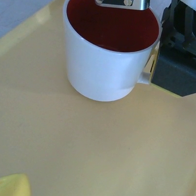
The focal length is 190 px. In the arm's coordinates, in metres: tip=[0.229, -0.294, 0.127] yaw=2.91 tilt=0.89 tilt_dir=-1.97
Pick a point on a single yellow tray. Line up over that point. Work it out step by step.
Single yellow tray: at (92, 154)
Where the gripper would land: (102, 190)
Error right in the image ≈ -0.012 m
Error up in the image ≈ 0.034 m
Image right, in the arm's axes = (cos(yaw), sin(yaw)) = (cos(2.91), sin(2.91)) = (-0.973, 0.230)
Image up, in the arm's axes = (-sin(yaw), cos(yaw)) = (-0.230, -0.973)
Move = error right × image right + error up × image up = -0.012 × (-0.973, 0.230) + 0.034 × (-0.230, -0.973) = (0.004, -0.036) m
New position = tip + move = (0.229, -0.294) + (0.004, -0.036) = (0.233, -0.330) m
Length of the move = √(0.004² + (-0.036)²) = 0.036 m
Lined up before the move (within 0.02 m)? 0.036 ≥ 0.02, so no
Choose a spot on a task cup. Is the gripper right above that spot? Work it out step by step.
Task cup: at (107, 67)
Where the gripper would land: (102, 190)
Error right in the image ≈ -0.008 m (measured in the arm's xy plane; from this camera angle, the point appears right of the landing spot)
Error up in the image ≈ 0.090 m
Image right, in the arm's axes = (cos(yaw), sin(yaw)) = (cos(2.91), sin(2.91)) = (-0.973, 0.230)
Image up, in the arm's axes = (-sin(yaw), cos(yaw)) = (-0.230, -0.973)
Move = error right × image right + error up × image up = -0.008 × (-0.973, 0.230) + 0.090 × (-0.230, -0.973) = (-0.013, -0.089) m
New position = tip + move = (0.229, -0.294) + (-0.013, -0.089) = (0.216, -0.383) m
Length of the move = √((-0.013)² + (-0.089)²) = 0.090 m
Lined up (within 0.02 m)? 0.090 ≥ 0.02, so no
